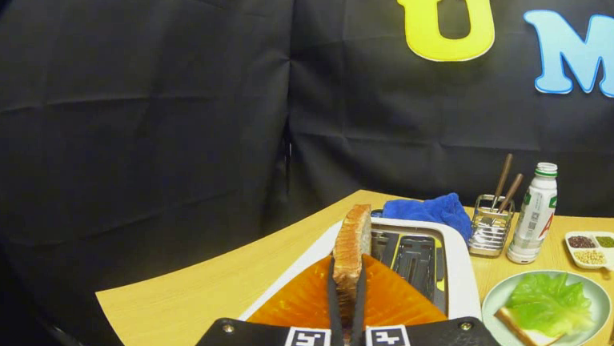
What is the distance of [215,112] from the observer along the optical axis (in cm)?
80.6

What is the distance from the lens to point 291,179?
3.609 feet

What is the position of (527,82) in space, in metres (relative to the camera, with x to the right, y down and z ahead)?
(0.573, -0.268, 0.470)

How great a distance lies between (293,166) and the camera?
42.41 inches

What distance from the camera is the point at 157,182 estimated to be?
0.697m

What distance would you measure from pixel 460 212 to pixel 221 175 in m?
0.730

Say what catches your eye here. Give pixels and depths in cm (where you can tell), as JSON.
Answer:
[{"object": "toaster", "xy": [422, 256], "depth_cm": 17.6}, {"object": "plate", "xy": [596, 328]}]

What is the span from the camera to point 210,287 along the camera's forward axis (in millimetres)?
345

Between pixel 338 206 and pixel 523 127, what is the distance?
0.566 m

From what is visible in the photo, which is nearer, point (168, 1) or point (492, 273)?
point (492, 273)

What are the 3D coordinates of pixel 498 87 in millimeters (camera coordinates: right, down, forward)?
(507, -260, 531)

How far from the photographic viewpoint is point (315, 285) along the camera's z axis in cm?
11.0

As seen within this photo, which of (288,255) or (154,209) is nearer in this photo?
(288,255)

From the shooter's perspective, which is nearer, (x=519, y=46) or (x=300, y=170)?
(x=519, y=46)

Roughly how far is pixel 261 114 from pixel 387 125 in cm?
45.9

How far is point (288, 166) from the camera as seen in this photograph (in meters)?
1.095

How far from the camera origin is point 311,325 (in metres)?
0.079

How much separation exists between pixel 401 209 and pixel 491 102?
441mm
